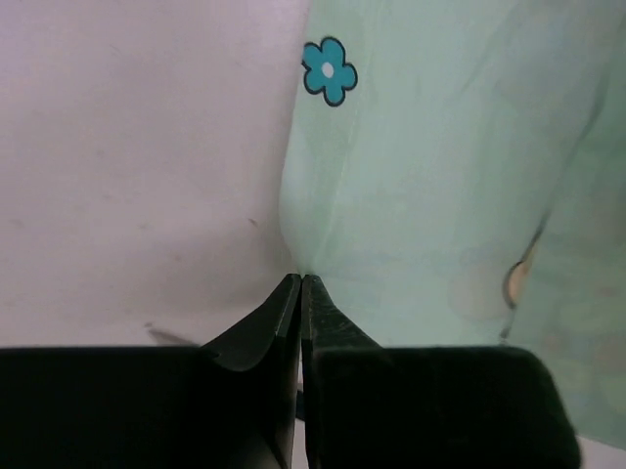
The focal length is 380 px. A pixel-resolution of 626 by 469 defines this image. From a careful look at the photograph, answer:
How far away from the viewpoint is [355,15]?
14.7cm

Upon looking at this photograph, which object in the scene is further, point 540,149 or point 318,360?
point 540,149

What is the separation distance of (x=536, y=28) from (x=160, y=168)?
0.163 m

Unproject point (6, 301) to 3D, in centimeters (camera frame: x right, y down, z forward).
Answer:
(-14.3, 2.8, 17.5)

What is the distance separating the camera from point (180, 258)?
17.2 centimetres

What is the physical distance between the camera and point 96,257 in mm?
171

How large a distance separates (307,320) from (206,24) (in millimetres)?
124

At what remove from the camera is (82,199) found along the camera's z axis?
6.48 inches

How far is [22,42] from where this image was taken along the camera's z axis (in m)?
0.149

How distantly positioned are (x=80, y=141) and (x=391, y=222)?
0.448ft

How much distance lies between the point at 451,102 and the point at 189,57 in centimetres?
10.8

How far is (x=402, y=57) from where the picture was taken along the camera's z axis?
5.97 inches

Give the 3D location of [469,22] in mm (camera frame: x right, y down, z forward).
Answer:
(60, -85, 148)

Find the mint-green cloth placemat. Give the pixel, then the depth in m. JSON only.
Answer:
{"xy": [440, 195], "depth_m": 0.167}

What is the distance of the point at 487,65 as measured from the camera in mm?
153

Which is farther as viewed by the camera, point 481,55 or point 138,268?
point 138,268

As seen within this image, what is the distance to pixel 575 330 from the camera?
17.8 cm

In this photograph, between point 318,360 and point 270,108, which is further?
point 270,108
